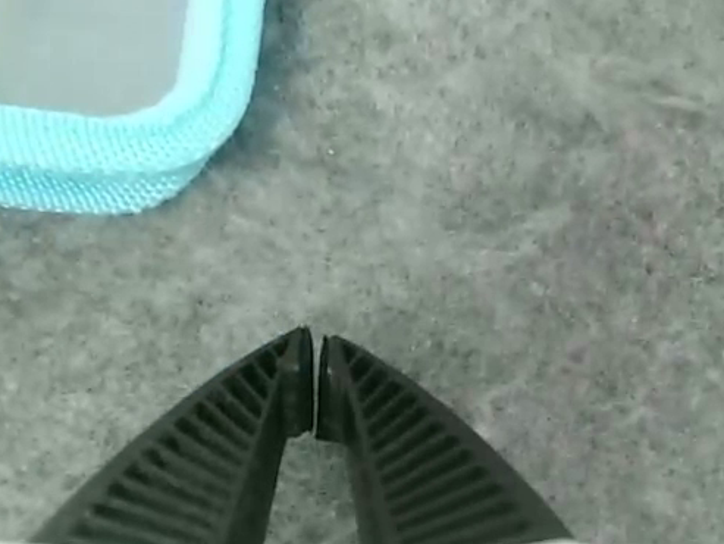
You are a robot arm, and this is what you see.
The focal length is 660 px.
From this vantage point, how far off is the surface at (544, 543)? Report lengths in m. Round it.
0.08

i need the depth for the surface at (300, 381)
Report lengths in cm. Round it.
12

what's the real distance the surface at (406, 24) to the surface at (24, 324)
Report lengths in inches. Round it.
4

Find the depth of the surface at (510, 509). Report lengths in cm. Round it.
9

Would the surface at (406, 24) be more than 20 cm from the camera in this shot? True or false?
False

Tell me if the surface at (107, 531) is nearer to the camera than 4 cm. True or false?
False

